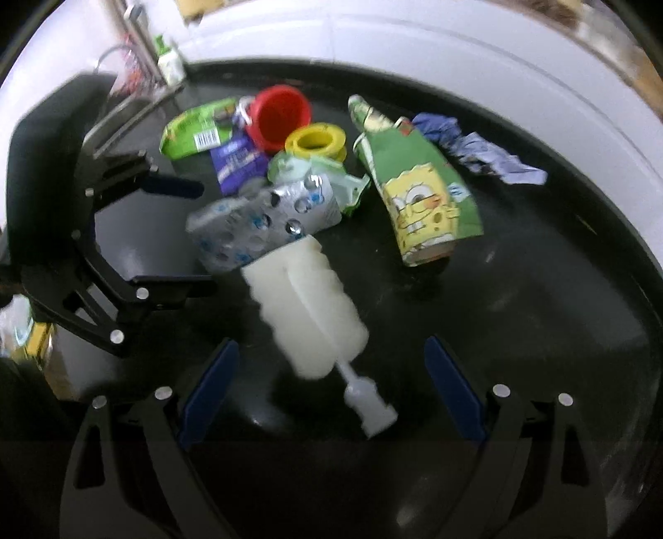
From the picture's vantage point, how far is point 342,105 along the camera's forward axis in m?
0.27

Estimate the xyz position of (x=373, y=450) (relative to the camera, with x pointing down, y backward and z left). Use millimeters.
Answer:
(108, -125, -24)

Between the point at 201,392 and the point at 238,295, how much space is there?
106mm

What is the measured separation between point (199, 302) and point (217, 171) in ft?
0.43

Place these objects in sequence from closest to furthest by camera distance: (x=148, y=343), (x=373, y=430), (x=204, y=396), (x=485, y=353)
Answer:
(x=204, y=396)
(x=373, y=430)
(x=485, y=353)
(x=148, y=343)

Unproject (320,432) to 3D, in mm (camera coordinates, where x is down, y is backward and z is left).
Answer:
(98, -133, 8)

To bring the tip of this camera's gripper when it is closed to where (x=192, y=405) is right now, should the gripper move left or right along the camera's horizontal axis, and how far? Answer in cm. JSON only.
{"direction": "left", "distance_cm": 4.8}

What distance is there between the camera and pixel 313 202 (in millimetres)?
173

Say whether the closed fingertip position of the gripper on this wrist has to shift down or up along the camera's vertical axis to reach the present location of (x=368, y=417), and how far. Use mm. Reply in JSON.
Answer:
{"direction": "down", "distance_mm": 40}

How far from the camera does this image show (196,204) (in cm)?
22.0

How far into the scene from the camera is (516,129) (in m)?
0.18

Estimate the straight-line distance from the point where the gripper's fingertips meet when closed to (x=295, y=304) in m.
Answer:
0.03

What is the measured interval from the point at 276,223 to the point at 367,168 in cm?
8.7

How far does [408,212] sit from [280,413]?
14.4 cm

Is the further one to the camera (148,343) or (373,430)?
(148,343)

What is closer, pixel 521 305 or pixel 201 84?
pixel 521 305

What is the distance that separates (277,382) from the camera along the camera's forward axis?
14.8cm

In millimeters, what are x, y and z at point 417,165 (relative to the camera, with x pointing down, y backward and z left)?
(-64, -137, -50)

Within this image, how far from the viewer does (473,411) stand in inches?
2.62

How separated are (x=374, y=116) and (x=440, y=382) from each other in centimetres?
16.6

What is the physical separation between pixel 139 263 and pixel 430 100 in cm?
35.1

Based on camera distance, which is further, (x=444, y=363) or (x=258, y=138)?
(x=258, y=138)

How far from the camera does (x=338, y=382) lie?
14.5 cm

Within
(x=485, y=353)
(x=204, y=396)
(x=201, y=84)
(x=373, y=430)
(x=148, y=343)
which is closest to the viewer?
(x=204, y=396)

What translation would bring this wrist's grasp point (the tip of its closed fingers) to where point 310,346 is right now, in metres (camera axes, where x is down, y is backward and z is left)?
(0.003, -0.002, 0.014)

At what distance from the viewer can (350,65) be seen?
0.25 m

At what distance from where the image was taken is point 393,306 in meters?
0.16
